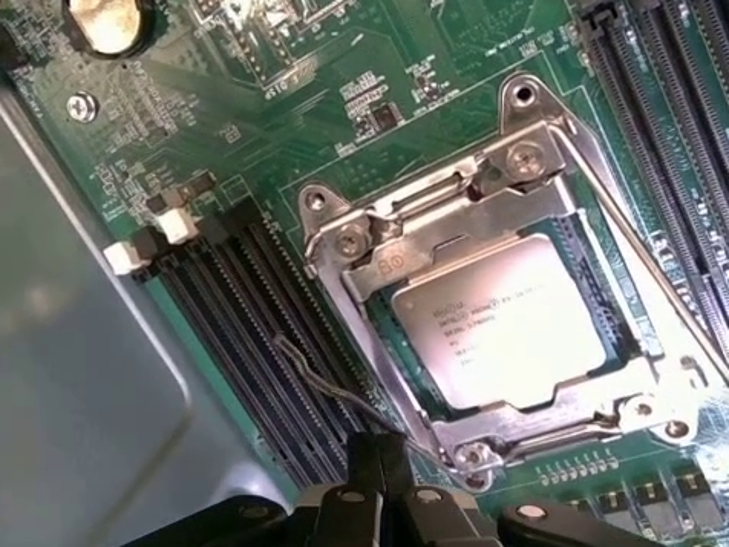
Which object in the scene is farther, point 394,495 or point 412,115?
point 412,115

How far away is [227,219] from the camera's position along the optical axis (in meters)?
0.146

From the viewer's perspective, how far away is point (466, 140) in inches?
5.62

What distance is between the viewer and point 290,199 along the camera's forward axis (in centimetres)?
15.8

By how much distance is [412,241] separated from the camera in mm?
147

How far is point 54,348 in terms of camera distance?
147mm

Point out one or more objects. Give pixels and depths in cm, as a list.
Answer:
- round coin battery [106,11]: 14.3 cm
- cpu [507,324]: 15.0 cm
- processor socket [371,238]: 15.2 cm
- green motherboard [348,29]: 13.8 cm

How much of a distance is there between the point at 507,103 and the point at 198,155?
80 millimetres

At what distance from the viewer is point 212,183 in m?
0.159

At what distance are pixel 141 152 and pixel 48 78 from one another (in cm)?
3.3

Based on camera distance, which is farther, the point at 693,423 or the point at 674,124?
the point at 693,423

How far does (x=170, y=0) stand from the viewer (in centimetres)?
14.4

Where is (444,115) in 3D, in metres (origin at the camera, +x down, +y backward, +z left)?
(-0.037, -0.141, -0.019)

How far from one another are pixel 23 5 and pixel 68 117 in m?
0.030

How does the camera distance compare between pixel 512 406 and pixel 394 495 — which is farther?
pixel 512 406

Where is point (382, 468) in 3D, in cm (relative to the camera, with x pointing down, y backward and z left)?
(4.0, -12.6, -0.4)

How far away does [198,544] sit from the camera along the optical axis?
90 mm

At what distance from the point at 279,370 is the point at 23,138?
97 mm
